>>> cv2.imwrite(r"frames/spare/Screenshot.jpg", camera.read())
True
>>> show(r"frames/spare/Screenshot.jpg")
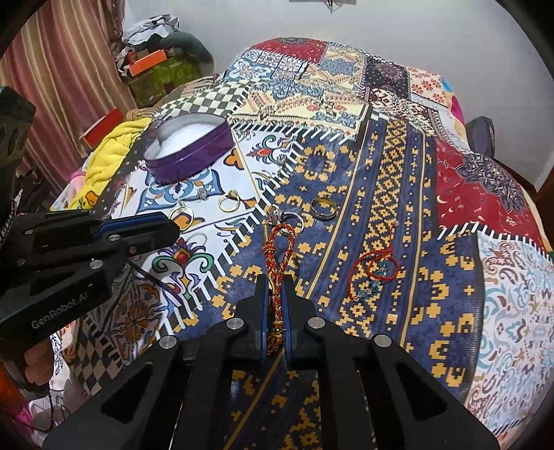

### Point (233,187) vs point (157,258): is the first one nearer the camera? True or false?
False

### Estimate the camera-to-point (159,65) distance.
101.1 cm

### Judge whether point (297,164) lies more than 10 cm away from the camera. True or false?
True

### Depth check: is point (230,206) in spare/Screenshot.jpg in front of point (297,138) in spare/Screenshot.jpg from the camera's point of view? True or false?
True

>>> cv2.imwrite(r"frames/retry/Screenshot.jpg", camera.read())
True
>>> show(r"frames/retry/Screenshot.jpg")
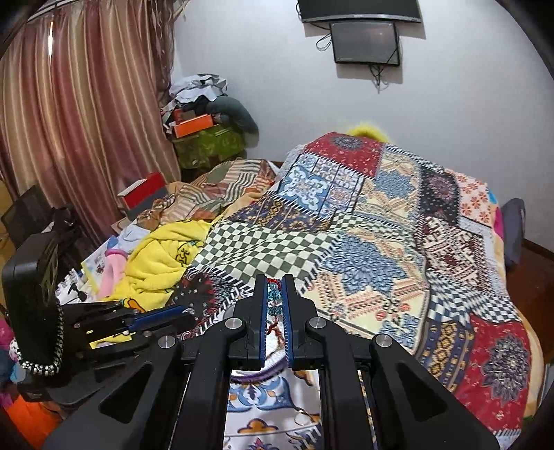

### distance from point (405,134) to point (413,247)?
106.8 cm

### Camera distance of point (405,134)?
102.8 cm

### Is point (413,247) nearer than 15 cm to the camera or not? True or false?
False

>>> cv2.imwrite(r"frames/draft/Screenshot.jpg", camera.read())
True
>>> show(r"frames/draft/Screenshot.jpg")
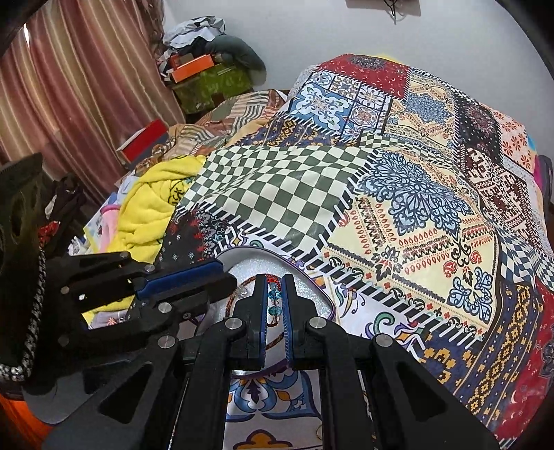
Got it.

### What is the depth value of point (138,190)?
40.0 cm

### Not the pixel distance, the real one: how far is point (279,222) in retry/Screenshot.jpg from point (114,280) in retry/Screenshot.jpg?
53.1 cm

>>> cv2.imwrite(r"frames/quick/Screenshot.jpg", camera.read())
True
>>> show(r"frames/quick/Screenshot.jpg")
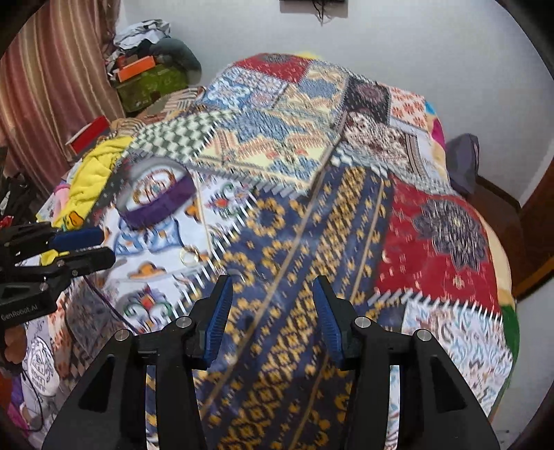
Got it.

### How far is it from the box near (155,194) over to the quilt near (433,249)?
30.2 cm

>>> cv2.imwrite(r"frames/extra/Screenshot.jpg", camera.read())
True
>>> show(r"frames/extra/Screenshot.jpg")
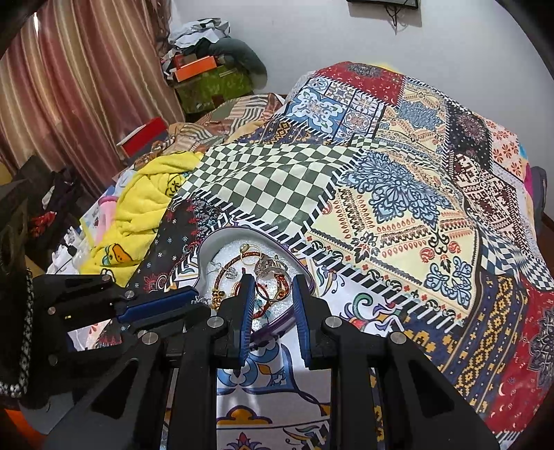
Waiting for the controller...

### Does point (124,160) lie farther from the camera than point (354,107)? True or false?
True

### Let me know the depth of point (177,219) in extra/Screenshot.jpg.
23.9 cm

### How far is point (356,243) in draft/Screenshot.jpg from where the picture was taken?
16.5 cm

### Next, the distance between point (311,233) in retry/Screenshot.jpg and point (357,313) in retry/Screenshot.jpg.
15.6 cm

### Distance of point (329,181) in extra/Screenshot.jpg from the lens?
20.3 cm

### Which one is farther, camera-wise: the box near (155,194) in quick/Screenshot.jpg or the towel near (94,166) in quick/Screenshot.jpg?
The towel

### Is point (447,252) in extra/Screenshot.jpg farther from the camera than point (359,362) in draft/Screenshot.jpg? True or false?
True

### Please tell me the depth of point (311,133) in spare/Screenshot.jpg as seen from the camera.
20.8 cm

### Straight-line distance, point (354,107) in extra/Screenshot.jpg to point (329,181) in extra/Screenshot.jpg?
36.1 cm

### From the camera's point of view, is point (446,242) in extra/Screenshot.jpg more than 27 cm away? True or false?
False

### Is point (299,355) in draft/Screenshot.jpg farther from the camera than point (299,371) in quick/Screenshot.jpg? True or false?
False

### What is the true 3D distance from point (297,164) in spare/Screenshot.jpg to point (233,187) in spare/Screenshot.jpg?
6.7 cm

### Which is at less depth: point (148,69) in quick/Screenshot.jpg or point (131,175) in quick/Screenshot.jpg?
Point (131,175) in quick/Screenshot.jpg

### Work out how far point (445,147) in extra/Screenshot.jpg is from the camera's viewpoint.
33.0 cm

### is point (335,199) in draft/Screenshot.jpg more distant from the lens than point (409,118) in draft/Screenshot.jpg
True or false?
False

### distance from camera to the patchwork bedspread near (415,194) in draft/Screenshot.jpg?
15.9 cm

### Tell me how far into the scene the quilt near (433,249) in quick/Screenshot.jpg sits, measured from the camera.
15.9 cm

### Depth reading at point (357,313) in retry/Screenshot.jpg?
23.3 cm

